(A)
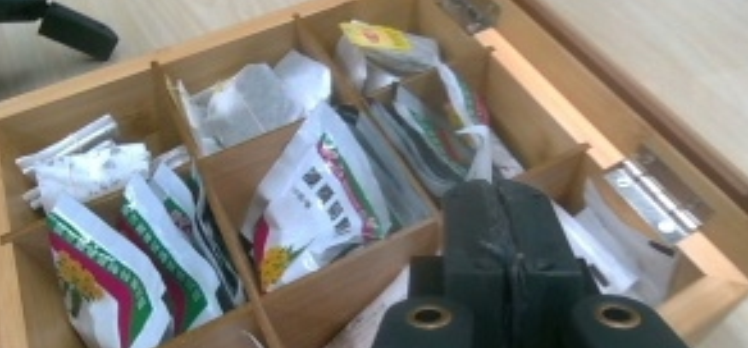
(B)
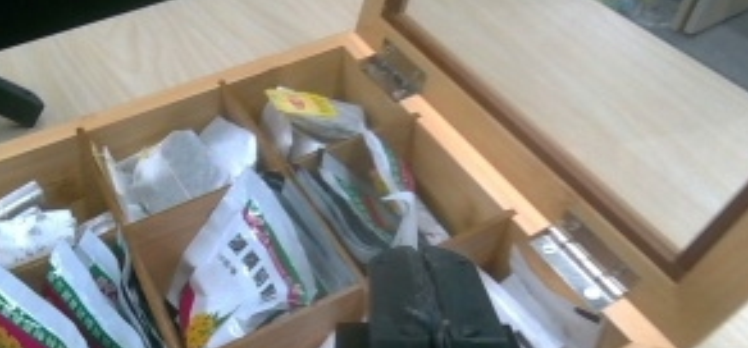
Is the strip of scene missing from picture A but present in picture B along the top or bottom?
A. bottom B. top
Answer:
B
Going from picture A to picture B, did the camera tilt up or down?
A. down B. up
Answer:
B
